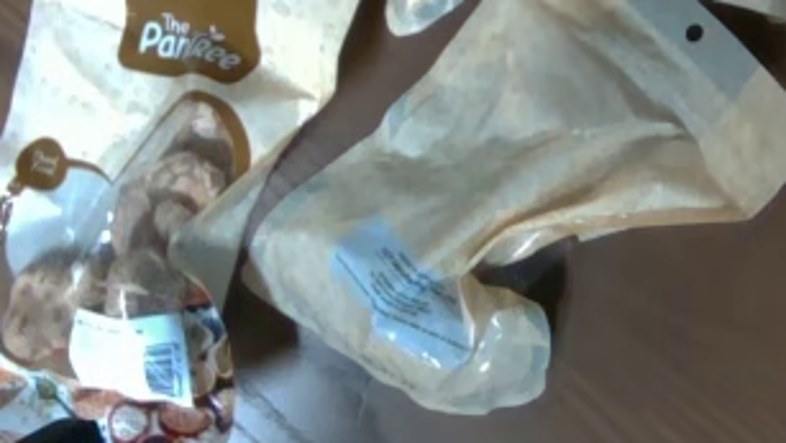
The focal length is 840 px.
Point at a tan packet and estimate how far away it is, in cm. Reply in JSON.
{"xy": [595, 121], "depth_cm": 33.6}
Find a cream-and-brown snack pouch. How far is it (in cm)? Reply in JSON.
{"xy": [185, 24], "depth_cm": 35.8}
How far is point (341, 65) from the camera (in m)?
0.372
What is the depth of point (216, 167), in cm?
34.0
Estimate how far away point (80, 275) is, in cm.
33.8
